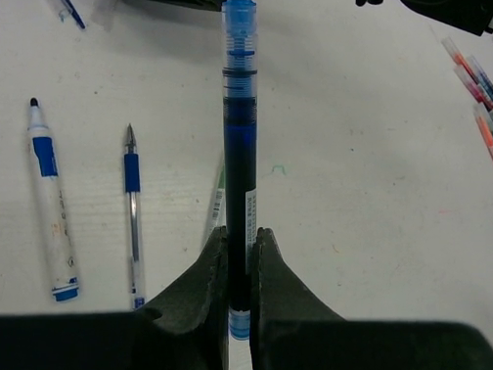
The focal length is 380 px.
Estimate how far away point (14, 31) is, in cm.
27.3
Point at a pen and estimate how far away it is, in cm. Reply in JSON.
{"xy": [478, 108], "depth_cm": 55.2}
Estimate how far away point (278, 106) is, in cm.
37.5
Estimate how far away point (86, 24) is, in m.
0.30
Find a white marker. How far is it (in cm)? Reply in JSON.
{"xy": [59, 254], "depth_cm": 24.1}
